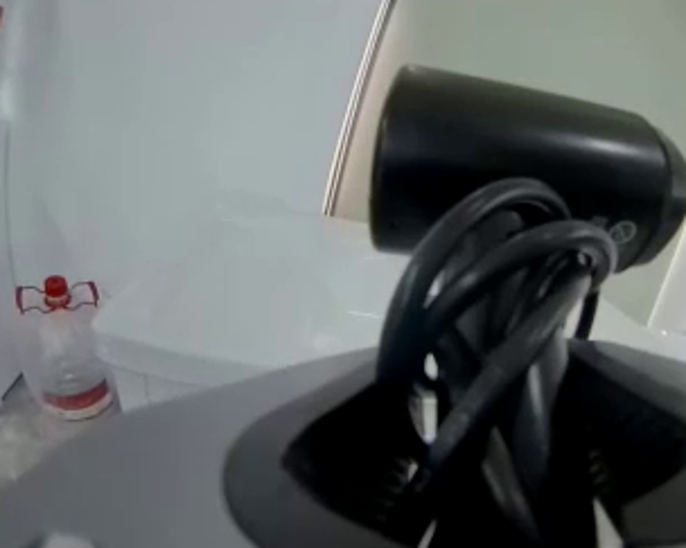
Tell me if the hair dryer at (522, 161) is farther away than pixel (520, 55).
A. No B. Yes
A. No
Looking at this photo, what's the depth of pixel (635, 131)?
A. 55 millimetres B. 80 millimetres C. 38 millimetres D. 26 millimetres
B. 80 millimetres
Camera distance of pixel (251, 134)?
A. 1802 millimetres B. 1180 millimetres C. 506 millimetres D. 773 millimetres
D. 773 millimetres
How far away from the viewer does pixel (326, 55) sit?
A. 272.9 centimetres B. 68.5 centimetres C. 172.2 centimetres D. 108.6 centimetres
B. 68.5 centimetres
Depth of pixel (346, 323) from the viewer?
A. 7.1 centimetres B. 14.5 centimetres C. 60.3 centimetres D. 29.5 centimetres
C. 60.3 centimetres
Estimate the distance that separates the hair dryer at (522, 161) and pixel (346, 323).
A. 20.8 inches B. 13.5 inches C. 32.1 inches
A. 20.8 inches
